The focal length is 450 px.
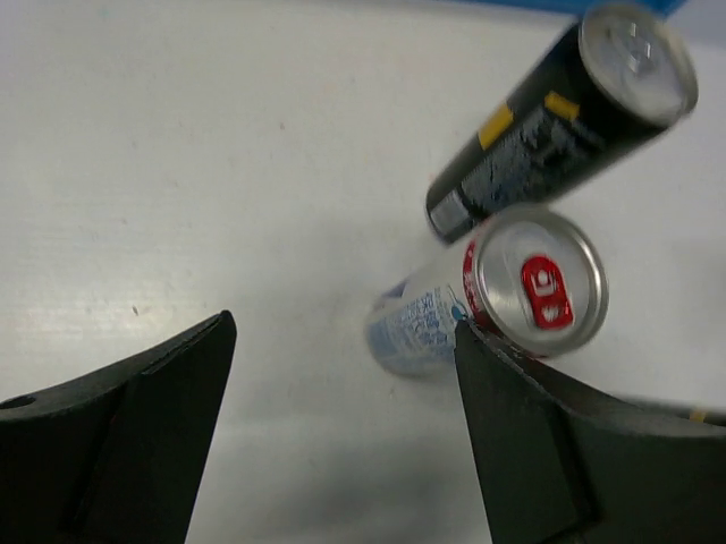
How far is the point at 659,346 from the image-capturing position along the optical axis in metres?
0.316

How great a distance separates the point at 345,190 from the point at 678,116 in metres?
0.176

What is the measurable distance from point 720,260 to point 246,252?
36.6 cm

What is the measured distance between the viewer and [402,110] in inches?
12.20

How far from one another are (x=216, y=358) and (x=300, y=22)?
26.7 cm

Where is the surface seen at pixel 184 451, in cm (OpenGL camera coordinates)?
(-4.4, -4.4, -11.0)

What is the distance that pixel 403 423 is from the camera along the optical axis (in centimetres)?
25.7

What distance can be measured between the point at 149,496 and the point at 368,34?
0.320 metres

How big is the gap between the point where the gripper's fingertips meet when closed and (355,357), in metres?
0.114

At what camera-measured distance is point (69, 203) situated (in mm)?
241

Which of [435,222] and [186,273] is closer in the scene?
[186,273]

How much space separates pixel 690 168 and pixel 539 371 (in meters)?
0.376

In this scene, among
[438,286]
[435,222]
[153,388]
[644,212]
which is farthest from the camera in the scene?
[644,212]

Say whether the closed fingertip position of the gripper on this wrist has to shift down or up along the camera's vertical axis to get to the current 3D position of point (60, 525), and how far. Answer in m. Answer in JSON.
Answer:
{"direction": "down", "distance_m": 0.022}

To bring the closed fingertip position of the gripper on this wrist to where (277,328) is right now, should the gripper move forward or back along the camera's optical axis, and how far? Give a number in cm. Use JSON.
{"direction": "forward", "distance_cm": 10.3}

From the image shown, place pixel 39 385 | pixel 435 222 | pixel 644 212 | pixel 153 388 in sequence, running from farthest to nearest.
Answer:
pixel 644 212 > pixel 435 222 > pixel 39 385 > pixel 153 388

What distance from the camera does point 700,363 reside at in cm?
32.1

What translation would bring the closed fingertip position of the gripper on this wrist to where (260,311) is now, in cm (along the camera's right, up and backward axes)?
(-5.1, -0.3, -10.3)

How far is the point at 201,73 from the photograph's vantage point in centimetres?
27.9

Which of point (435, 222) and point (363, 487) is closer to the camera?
point (363, 487)

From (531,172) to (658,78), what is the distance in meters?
0.057

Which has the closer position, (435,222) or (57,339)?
(57,339)

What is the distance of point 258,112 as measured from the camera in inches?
11.11

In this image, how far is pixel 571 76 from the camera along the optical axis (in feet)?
0.536

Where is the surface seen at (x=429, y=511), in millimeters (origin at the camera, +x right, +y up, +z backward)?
(38, -133, -248)

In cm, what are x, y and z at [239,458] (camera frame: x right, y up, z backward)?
(-6.3, -9.6, -23.1)

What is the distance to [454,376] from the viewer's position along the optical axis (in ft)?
0.890
